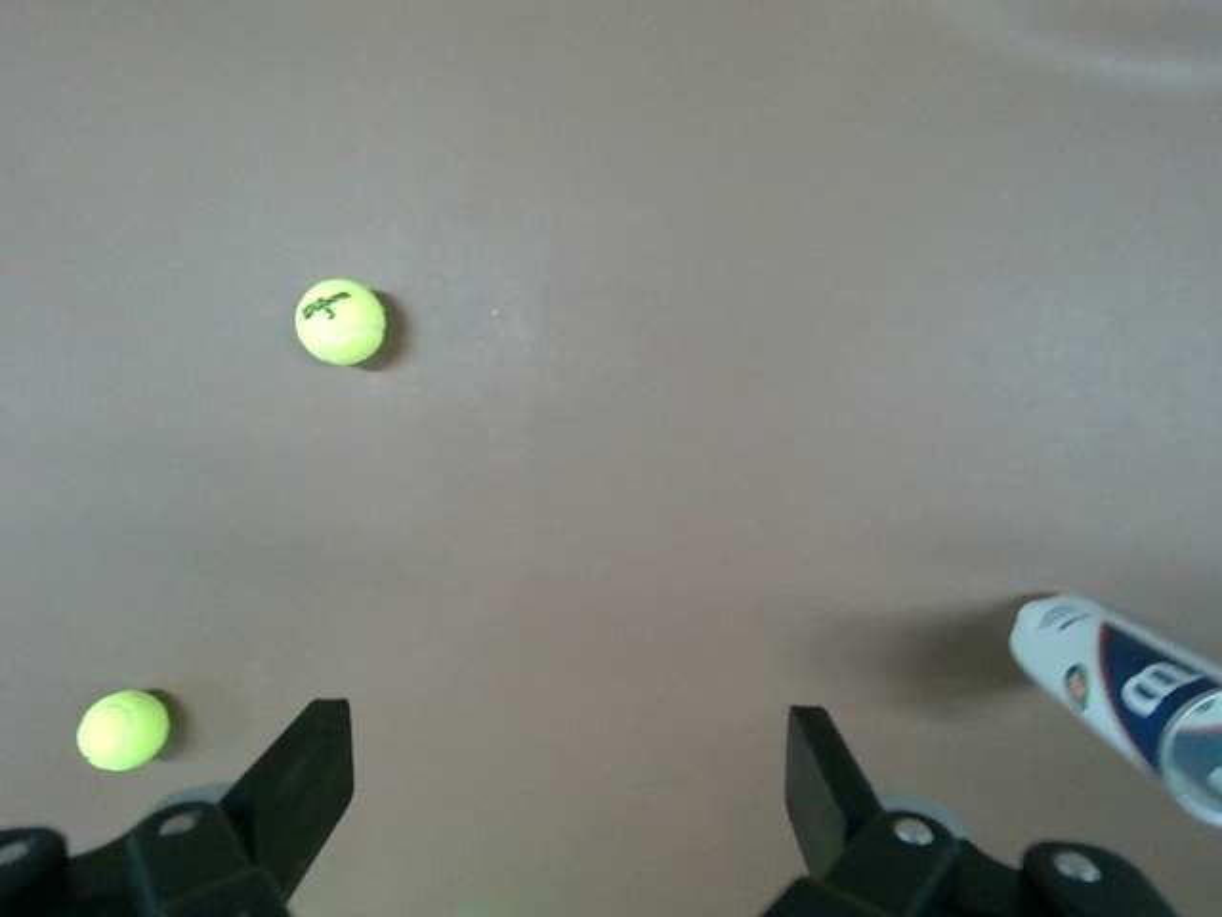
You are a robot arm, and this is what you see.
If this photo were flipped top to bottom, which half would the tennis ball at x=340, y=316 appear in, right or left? left
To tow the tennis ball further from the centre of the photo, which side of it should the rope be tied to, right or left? left
